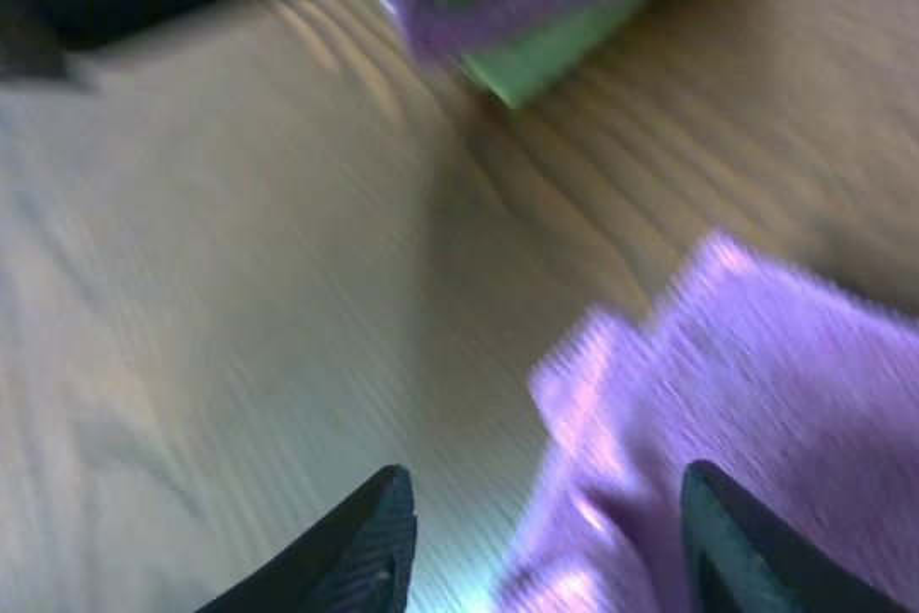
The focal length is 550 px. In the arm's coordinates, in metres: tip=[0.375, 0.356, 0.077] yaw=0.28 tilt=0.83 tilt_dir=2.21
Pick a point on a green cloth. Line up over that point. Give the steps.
Green cloth: pixel (514, 68)
Where the gripper would land: (636, 503)
Offset right in the picture ≈ -0.037 m
Offset up in the picture ≈ 0.163 m
Picture right, in the arm's axes = (cos(yaw), sin(yaw)) = (cos(0.28), sin(0.28)) = (0.961, 0.276)
Picture up, in the arm's axes = (-sin(yaw), cos(yaw)) = (-0.276, 0.961)
Move = offset right · picture right + offset up · picture up = -0.037 · (0.961, 0.276) + 0.163 · (-0.276, 0.961) = (-0.081, 0.146) m
Goal = tip + move = (0.375, 0.356) + (-0.081, 0.146) = (0.294, 0.502) m
Length of the move = √((-0.081)² + 0.146²) = 0.167 m
Lined up before moving (within 0.02 m)? 0.167 ≥ 0.02, so no
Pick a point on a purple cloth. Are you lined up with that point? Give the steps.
Purple cloth: pixel (901, 431)
Where the gripper would land: (636, 503)
Offset right in the picture ≈ 0.074 m
Offset up in the picture ≈ 0.018 m
Picture right, in the arm's axes = (cos(yaw), sin(yaw)) = (cos(0.28), sin(0.28)) = (0.961, 0.276)
Picture up, in the arm's axes = (-sin(yaw), cos(yaw)) = (-0.276, 0.961)
Move = offset right · picture right + offset up · picture up = 0.074 · (0.961, 0.276) + 0.018 · (-0.276, 0.961) = (0.066, 0.038) m
Goal = tip + move = (0.375, 0.356) + (0.066, 0.038) = (0.441, 0.394) m
Length of the move = √(0.066² + 0.038²) = 0.076 m
Lined up (within 0.02 m)? 0.076 ≥ 0.02, so no
